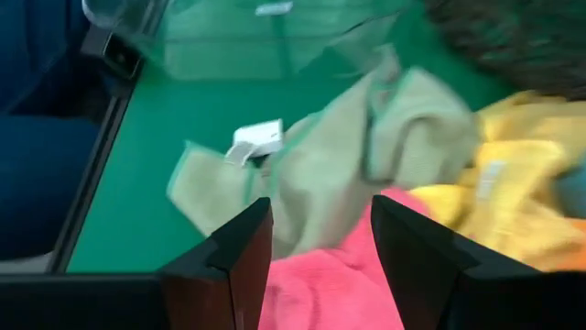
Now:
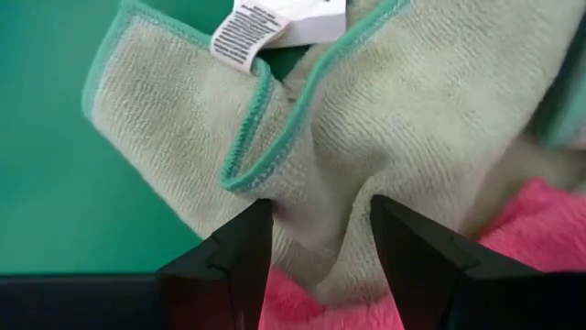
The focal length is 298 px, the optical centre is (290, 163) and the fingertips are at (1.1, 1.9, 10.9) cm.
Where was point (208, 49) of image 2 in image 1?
[224, 160]
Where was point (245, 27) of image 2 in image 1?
[240, 150]
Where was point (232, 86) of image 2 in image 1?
[238, 173]
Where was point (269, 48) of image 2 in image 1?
[252, 156]
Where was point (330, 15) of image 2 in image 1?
[274, 141]
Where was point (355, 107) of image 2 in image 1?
[294, 174]
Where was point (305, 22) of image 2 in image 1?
[265, 145]
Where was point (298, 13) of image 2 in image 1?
[261, 142]
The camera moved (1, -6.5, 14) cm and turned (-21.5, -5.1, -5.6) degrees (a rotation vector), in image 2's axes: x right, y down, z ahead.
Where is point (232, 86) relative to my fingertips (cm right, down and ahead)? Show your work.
Same point in image 1: (238, 173)
Lens distortion: small, but there's too little parallax to triangulate reliably
Depth by eye ≈ 12.1 cm
Right of the camera = (x − centre x) × depth ÷ focal length = (232 − 290) × 12.1 ÷ 298 = -2.4 cm
Down from the camera = (y − centre y) × depth ÷ focal length = (86 − 163) × 12.1 ÷ 298 = -3.1 cm
Offset = (right, down, depth) − fingertips = (-2.4, -3.1, 12.1) − (1.1, 1.9, 10.9) = (-3.5, -5.0, 1.2) cm
Between the fingers? no
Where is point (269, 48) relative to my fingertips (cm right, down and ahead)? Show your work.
Same point in image 1: (252, 156)
Lens distortion: small, but there's too little parallax to triangulate reliably
Depth by eye ≈ 13.0 cm
Right of the camera = (x − centre x) × depth ÷ focal length = (269 − 290) × 13.0 ÷ 298 = -0.9 cm
Down from the camera = (y − centre y) × depth ÷ focal length = (48 − 163) × 13.0 ÷ 298 = -5.0 cm
Offset = (right, down, depth) − fingertips = (-0.9, -5.0, 13.0) − (1.1, 1.9, 10.9) = (-2.0, -6.9, 2.1) cm
Between the fingers? no
